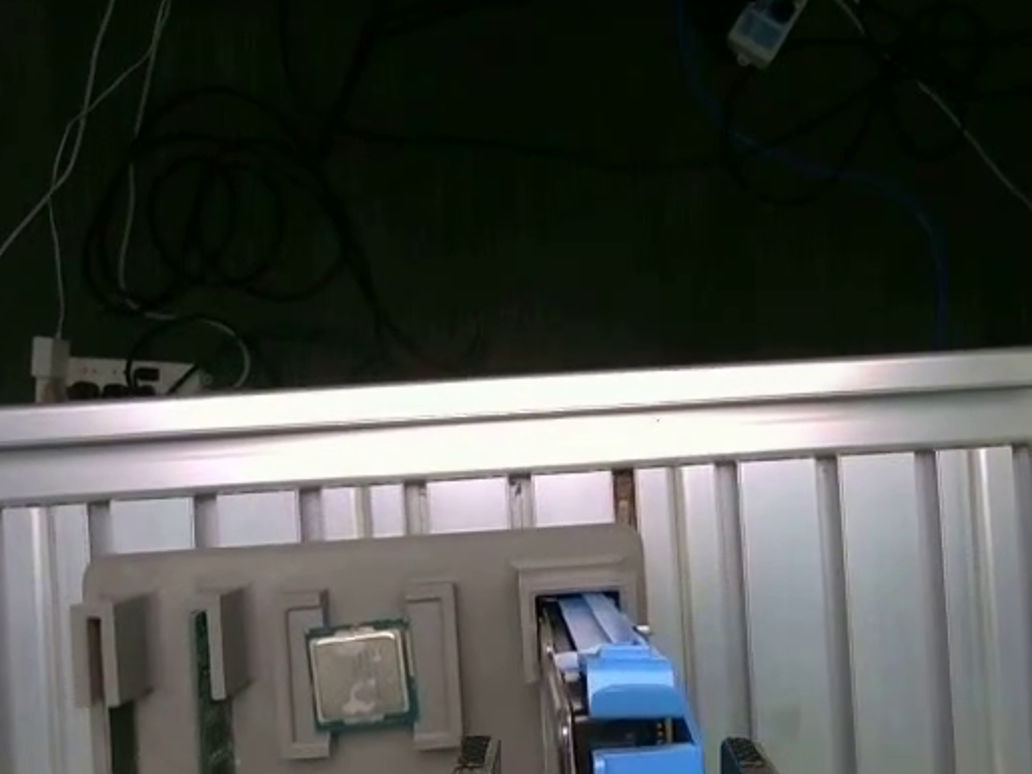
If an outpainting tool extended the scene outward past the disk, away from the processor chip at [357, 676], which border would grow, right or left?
Right
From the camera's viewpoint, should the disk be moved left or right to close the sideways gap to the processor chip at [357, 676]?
Left
